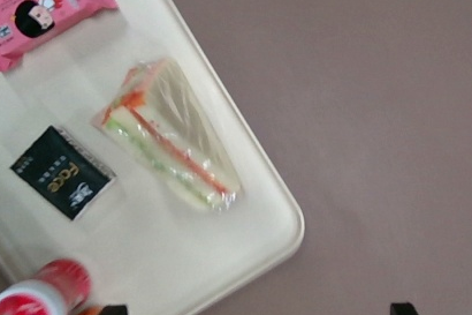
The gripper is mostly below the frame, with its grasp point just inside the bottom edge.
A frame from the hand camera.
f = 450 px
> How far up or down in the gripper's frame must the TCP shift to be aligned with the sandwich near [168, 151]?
up by 30 millimetres
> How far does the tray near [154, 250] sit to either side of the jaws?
left by 125 millimetres
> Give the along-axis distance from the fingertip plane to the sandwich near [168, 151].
203 millimetres
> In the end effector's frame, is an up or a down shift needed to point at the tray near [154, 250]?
down
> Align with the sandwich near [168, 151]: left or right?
left
